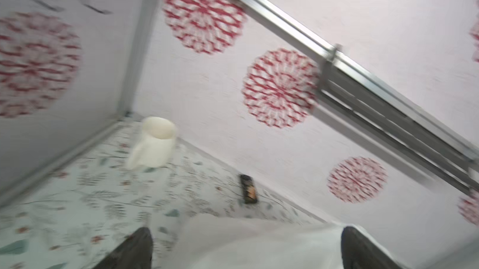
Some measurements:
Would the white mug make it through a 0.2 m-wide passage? Yes.
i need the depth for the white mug Depth: 0.451 m.
